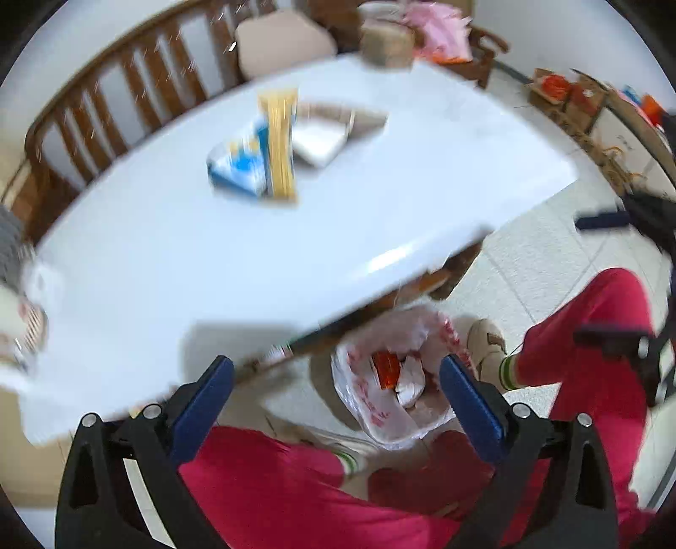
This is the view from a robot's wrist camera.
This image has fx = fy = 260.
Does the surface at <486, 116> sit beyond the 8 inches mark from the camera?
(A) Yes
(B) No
A

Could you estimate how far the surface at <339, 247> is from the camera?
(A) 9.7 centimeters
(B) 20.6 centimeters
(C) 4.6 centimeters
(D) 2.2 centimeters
B

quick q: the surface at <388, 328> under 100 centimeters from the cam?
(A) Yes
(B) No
A

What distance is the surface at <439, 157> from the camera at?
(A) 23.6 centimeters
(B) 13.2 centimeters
A

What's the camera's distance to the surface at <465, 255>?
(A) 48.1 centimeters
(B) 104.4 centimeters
A

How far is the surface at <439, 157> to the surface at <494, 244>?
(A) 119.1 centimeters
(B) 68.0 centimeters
B

